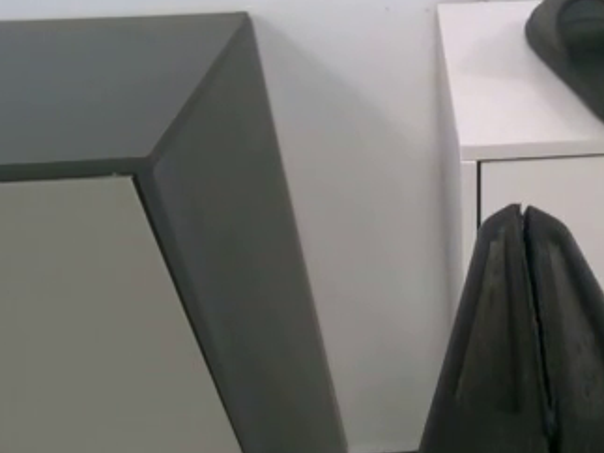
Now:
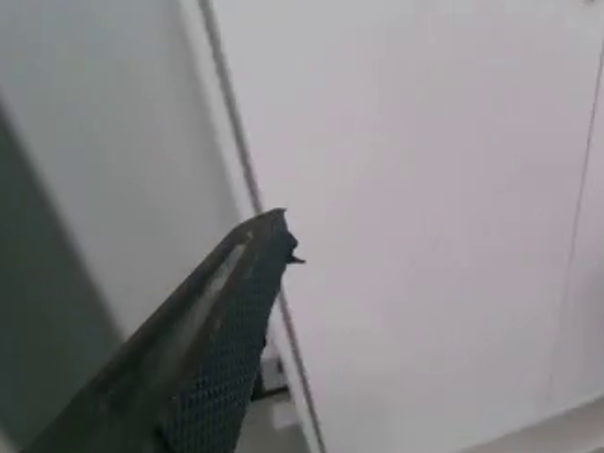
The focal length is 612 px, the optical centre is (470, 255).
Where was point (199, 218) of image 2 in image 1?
[421, 329]
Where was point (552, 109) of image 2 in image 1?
out of view
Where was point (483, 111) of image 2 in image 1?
out of view
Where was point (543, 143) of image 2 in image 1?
out of view
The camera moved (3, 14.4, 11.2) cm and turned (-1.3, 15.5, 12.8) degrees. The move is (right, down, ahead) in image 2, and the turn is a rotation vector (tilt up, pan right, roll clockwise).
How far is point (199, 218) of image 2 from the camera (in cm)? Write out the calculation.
Same point in image 1: (421, 329)
Lens distortion: small
Without the rotation = (421, 329) rotated by (1.3, -15.5, -12.8) degrees = (266, 347)
Shift in y = 347 − 218 = 129 px
Pixels from centre = 347 − 255 = 92 px
Depth = (focal length × move down − pixels from centre × move ahead) ÷ shift = (612 × 14.4 − 92 × 11.2) ÷ 129 = (8812.8 − 1030.4) ÷ 129 = 7782.4 ÷ 129 = 60.3 cm
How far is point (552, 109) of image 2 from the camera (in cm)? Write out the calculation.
Same point in image 1: out of view, so can't triangulate
Estimated depth ≈ 39.1 cm
